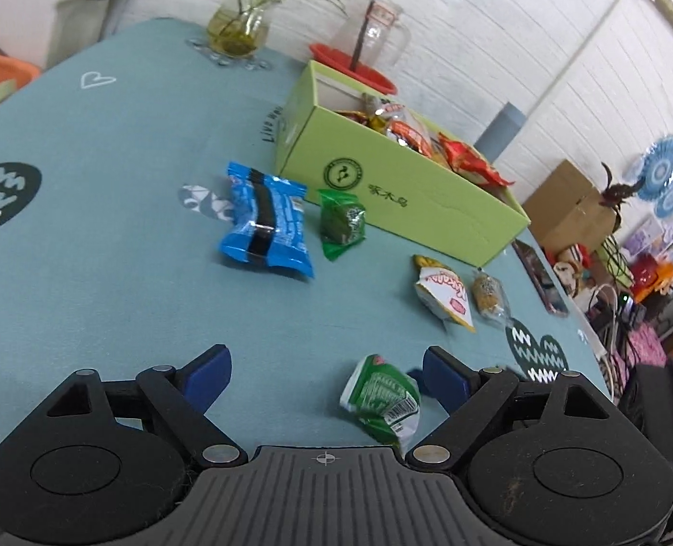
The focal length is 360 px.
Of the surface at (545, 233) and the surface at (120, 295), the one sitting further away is the surface at (545, 233).
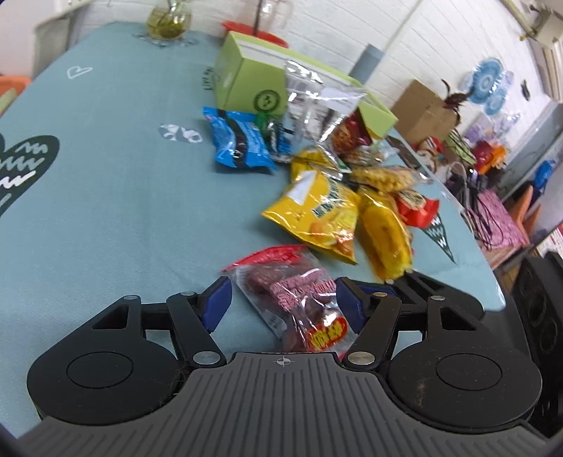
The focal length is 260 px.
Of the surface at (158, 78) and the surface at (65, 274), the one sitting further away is the surface at (158, 78).
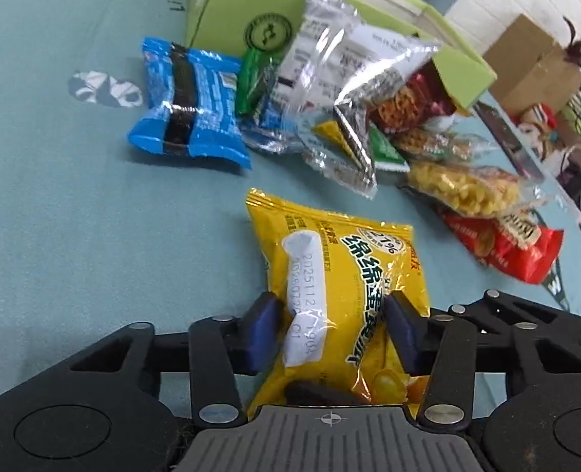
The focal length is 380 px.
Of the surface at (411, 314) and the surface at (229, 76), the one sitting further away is the surface at (229, 76).
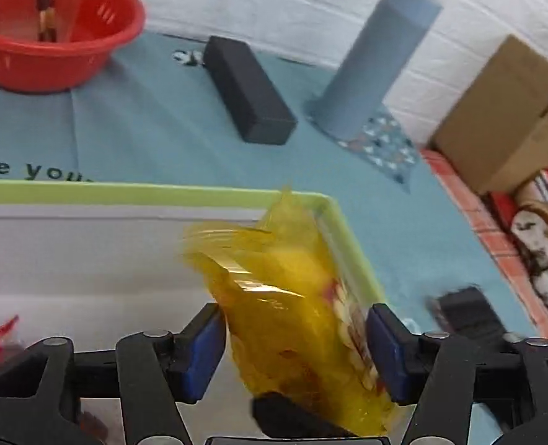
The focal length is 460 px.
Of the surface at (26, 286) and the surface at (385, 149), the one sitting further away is the surface at (385, 149).
